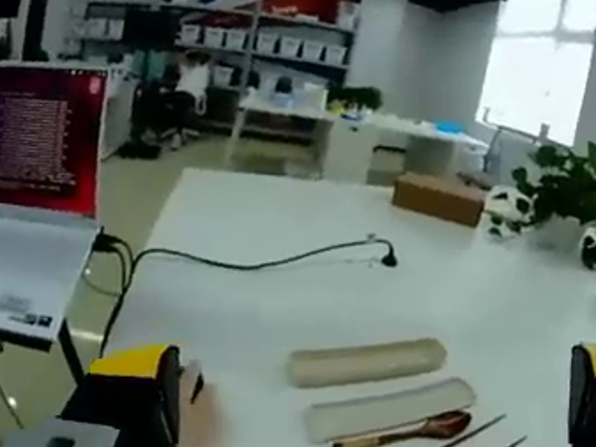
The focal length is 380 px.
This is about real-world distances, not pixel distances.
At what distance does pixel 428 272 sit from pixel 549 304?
0.967 ft

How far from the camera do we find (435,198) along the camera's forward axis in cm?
115.4

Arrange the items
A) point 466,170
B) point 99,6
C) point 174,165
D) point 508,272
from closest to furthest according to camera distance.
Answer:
point 508,272
point 466,170
point 174,165
point 99,6

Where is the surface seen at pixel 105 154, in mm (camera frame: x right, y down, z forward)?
(-2225, -683, 3795)

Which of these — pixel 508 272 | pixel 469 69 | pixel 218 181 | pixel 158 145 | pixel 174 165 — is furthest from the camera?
pixel 469 69

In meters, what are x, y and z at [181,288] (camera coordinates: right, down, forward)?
(-0.215, 0.119, 0.652)

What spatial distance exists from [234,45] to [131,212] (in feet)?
12.341

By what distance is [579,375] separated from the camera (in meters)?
0.078

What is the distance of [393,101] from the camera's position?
6047 millimetres

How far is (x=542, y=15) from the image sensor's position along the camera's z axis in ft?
10.340

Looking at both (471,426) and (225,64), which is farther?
(225,64)

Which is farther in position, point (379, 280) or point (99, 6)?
point (99, 6)

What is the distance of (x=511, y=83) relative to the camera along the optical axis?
12.483 ft

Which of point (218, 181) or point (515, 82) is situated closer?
point (218, 181)

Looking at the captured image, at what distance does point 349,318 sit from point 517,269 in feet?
1.731

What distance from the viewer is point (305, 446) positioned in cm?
38.9

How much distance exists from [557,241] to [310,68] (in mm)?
5306

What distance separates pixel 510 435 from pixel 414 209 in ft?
2.901

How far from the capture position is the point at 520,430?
1.279 ft

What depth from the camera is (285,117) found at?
5624mm

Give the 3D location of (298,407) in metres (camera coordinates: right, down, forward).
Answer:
(-0.012, 0.237, 0.446)

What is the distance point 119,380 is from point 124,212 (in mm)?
2951

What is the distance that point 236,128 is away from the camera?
3635 millimetres
